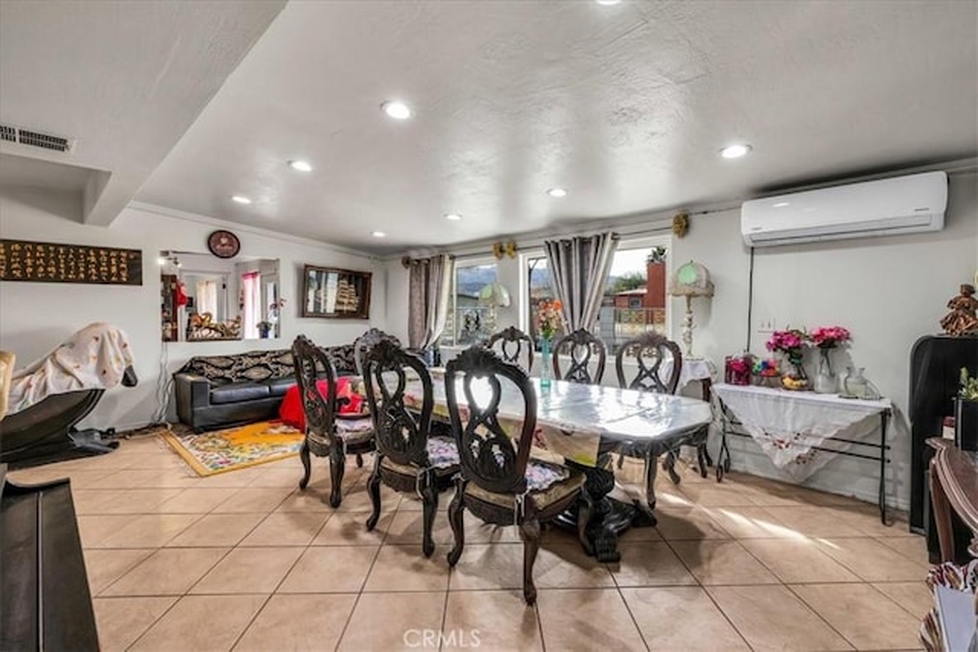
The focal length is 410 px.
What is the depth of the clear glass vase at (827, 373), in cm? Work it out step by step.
Endpoints: (827, 348), (825, 393)
Actual size ≈ 32.0 cm
Apparent size = sqrt((827 - 825)^2 + (393 - 348)^2) = 45 px
Distance = focal length * actual size / apparent size = 410 * 32.0 / 45 = 291.6 cm
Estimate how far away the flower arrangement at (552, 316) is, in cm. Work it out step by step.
Endpoints: (551, 298), (551, 339)
Actual size ≈ 30.2 cm
Apparent size = 339 - 298 = 41 px
Distance = focal length * actual size / apparent size = 410 * 30.2 / 41 = 302.0 cm
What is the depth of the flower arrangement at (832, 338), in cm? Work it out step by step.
Endpoints: (809, 338), (851, 335)
Actual size ≈ 29.2 cm
Apparent size = sqrt((851 - 809)^2 + (338 - 335)^2) = 42 px
Distance = focal length * actual size / apparent size = 410 * 29.2 / 42 = 285.0 cm
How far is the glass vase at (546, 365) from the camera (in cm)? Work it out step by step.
Endpoints: (544, 334), (544, 390)
Actual size ≈ 39.4 cm
Apparent size = 390 - 334 = 56 px
Distance = focal length * actual size / apparent size = 410 * 39.4 / 56 = 288.5 cm
